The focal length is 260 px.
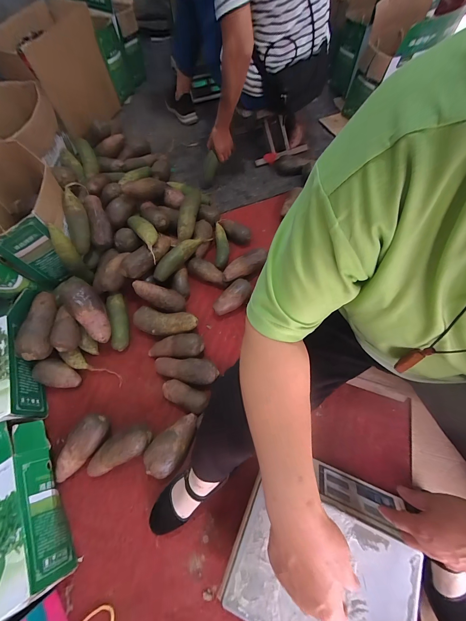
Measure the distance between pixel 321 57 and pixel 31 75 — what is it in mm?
1017

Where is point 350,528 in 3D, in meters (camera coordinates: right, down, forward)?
(0.237, 0.443, 0.525)

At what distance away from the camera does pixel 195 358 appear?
0.75 m

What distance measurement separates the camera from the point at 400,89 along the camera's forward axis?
170 mm

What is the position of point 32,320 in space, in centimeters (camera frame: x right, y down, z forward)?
(-54.3, 2.6, 70.0)

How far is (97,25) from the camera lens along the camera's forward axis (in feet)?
3.48

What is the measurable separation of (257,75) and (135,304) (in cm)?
83.6

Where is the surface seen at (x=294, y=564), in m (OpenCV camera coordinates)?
(0.055, 0.227, 0.231)

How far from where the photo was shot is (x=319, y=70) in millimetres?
908

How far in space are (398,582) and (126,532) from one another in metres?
0.58

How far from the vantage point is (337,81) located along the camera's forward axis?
1.29 meters

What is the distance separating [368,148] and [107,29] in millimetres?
1529

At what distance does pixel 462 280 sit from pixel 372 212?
9.5 cm

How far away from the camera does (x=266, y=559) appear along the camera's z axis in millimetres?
505

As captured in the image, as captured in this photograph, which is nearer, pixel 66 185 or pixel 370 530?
pixel 370 530

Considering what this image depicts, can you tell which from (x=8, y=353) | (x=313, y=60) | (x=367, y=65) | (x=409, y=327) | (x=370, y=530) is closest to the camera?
(x=409, y=327)

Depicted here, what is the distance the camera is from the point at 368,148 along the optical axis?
0.18 meters

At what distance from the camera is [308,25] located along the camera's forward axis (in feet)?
2.51

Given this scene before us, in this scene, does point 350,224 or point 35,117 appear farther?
point 35,117

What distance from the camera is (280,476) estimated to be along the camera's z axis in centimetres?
24.6

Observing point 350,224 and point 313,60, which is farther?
point 313,60

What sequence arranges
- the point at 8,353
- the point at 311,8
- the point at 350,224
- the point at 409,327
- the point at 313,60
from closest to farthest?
the point at 350,224, the point at 409,327, the point at 8,353, the point at 311,8, the point at 313,60

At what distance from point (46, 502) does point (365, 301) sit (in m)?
0.77
